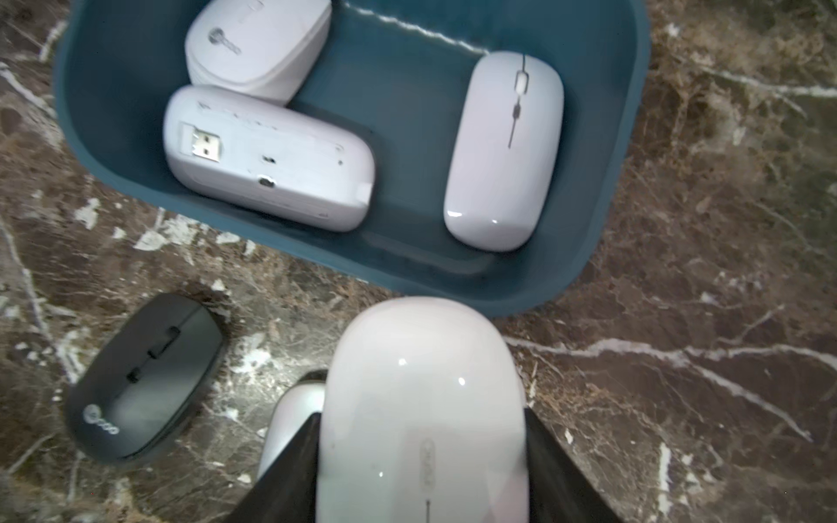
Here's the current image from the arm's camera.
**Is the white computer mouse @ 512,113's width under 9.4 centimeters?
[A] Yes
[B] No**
A

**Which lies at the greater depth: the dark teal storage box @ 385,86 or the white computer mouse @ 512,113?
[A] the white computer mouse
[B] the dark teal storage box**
B

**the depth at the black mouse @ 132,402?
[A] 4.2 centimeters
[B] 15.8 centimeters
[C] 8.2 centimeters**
B

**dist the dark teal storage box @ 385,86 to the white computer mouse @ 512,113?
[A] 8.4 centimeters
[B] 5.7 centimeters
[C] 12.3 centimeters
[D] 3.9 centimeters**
A

